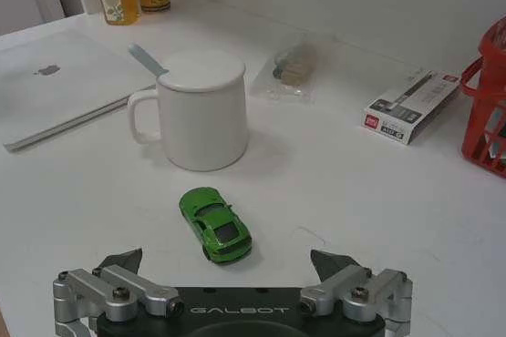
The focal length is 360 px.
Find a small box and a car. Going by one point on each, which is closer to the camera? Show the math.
Small box: pixel (409, 106), depth ≈ 40.0 cm
Car: pixel (214, 225), depth ≈ 28.5 cm
Compare the depths: 28.5 < 40.0
Answer: car
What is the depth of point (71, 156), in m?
0.403
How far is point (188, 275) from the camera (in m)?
0.281
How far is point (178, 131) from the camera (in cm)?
34.5
